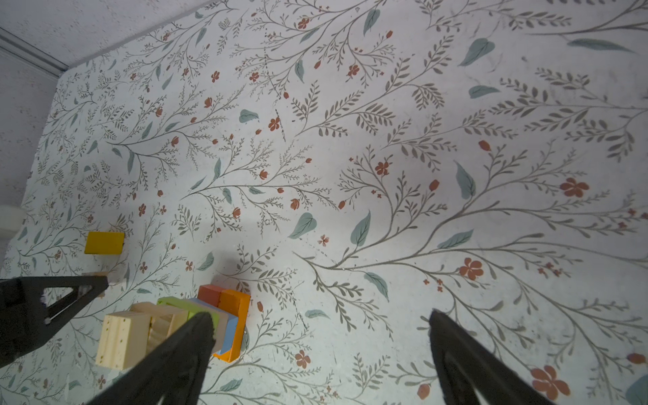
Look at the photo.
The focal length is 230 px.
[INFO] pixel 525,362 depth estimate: 6.1 inches.
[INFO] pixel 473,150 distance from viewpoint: 7.6 inches.
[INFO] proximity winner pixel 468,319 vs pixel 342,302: Pixel 468,319.
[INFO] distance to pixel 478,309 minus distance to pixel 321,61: -3.9 inches.
